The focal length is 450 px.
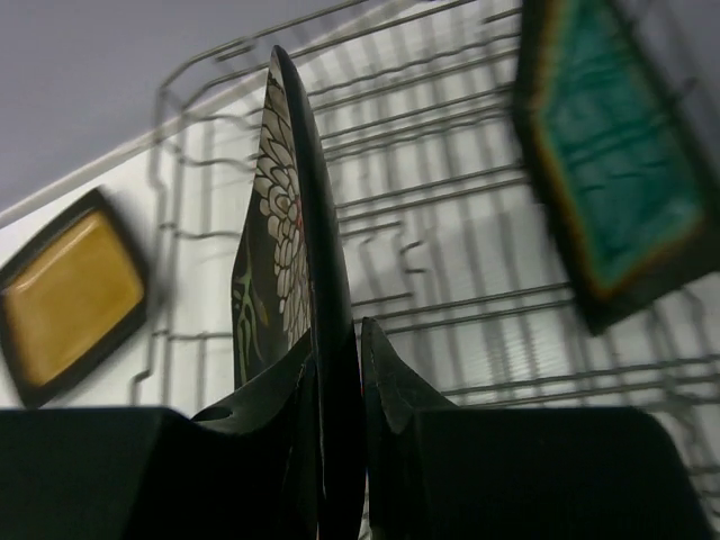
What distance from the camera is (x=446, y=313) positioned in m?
0.37

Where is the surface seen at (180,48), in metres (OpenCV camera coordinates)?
(-0.201, -0.249, 0.488)

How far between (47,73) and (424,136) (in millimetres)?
401

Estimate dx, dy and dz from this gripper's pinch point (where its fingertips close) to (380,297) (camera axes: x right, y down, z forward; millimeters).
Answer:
(22, 2, 243)

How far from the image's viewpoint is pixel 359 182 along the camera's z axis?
437 millimetres

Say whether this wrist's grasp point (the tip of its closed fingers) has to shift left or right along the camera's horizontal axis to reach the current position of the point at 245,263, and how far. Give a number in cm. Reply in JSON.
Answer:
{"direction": "left", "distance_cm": 6.6}

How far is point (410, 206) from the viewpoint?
1.347 feet

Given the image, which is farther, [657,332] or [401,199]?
[401,199]

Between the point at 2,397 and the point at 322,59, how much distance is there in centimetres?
52.0

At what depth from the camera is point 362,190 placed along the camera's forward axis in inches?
17.04

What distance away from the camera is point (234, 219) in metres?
0.47

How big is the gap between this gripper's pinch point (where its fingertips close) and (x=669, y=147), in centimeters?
16.4

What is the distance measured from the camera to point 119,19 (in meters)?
0.44

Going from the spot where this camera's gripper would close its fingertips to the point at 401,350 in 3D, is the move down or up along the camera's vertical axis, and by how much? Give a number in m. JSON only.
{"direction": "down", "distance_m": 0.045}

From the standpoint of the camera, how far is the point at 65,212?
1.706ft

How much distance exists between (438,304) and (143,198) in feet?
1.22

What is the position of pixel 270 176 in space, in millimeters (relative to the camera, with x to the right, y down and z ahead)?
(-44, -46, 212)

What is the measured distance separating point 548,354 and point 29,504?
0.35 m

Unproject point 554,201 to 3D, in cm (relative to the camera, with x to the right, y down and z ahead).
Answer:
(15.2, -5.6, 34.9)

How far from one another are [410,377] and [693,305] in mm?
321

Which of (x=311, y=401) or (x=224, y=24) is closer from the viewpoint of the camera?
(x=311, y=401)

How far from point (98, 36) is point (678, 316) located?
0.58m

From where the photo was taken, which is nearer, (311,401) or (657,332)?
(311,401)

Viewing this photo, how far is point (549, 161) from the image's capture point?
33.6 cm

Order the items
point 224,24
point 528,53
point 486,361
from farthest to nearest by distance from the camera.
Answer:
point 224,24 > point 486,361 > point 528,53

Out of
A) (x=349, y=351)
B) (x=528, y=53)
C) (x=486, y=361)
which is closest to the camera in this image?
(x=349, y=351)

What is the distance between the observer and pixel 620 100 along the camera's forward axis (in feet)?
0.73
